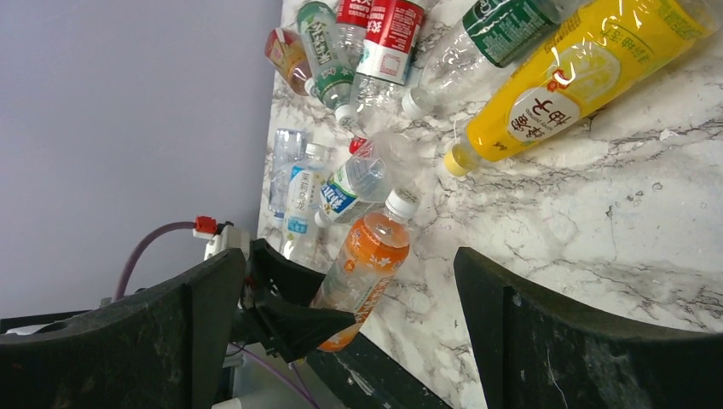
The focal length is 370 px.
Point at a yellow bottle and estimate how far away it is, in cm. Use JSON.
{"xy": [621, 37], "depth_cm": 22.9}
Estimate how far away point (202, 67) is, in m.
0.77
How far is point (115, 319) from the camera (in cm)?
7.7
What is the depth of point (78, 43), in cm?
64.8
